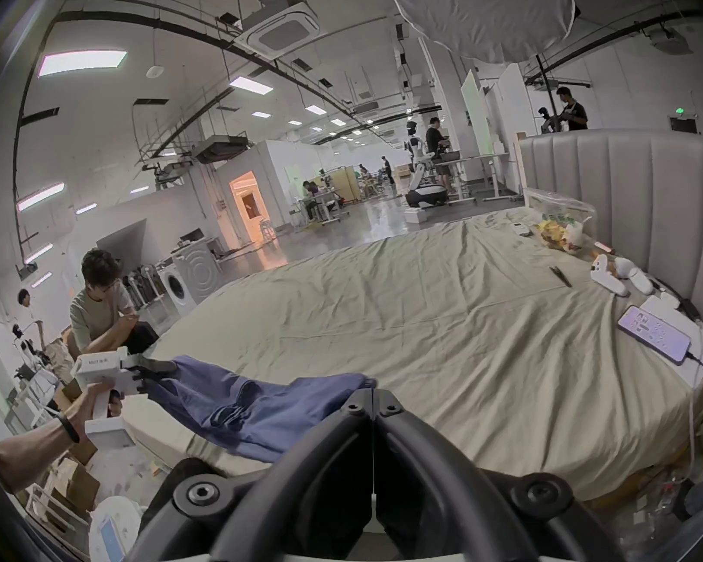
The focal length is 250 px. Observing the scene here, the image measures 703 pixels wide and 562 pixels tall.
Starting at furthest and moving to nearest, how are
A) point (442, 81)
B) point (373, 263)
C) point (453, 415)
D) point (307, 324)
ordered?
point (442, 81) → point (373, 263) → point (307, 324) → point (453, 415)

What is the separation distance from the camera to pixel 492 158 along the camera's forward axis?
10.657 feet

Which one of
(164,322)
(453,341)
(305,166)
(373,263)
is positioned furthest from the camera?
(305,166)

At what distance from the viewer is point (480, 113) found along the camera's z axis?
306.1 centimetres

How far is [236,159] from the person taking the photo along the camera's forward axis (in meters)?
6.912

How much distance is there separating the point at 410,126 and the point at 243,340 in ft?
13.971

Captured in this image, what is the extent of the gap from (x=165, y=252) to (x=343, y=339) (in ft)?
25.606

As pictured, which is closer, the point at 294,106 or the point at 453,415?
the point at 453,415

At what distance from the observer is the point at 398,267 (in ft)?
2.742

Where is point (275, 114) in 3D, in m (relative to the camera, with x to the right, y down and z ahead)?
(-2.571, -5.391, 6.624)

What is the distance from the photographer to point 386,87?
6131 millimetres

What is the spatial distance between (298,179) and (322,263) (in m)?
7.152

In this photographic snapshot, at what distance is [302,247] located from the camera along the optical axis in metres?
4.457

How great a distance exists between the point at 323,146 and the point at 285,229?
9.674 feet

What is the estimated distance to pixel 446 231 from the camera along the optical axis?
3.367ft

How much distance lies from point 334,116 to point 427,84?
3.028m

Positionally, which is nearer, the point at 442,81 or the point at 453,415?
the point at 453,415

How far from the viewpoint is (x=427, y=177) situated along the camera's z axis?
13.426 ft

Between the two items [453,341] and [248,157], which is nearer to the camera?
[453,341]

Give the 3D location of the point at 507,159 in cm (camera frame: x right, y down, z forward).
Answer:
(242.8, -197.6, 307.4)

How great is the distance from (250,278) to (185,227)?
716.4 centimetres

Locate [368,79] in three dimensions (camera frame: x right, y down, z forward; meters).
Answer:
(0.390, -6.408, 6.107)

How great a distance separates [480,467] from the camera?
21.1 cm
